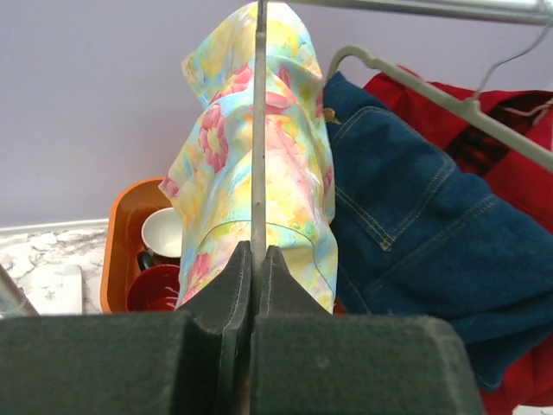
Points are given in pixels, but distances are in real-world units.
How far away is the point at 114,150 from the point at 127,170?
5.1cm

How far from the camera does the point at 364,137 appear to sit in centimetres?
36.4

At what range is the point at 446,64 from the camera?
0.624 m

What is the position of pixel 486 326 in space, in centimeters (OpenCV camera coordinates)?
(18.2, 10.1, 29.4)

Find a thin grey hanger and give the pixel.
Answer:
[257, 130]

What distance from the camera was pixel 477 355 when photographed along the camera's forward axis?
0.365m

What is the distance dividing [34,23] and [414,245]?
0.519 m

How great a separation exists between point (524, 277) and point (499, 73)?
0.568m

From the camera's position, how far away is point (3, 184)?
1.899 ft

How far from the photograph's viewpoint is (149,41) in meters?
0.468

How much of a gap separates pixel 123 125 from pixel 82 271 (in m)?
0.278

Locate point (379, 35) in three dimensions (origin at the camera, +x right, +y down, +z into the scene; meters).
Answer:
(0.165, -0.287, 0.548)

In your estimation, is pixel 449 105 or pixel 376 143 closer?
pixel 449 105

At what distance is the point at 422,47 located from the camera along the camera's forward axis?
0.585 metres

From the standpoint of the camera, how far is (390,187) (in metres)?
0.349

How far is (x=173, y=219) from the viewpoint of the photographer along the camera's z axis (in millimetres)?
614

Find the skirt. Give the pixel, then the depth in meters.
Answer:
[225, 173], 0.200 meters

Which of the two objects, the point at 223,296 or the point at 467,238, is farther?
the point at 467,238

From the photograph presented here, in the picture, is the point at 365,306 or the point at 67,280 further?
the point at 67,280
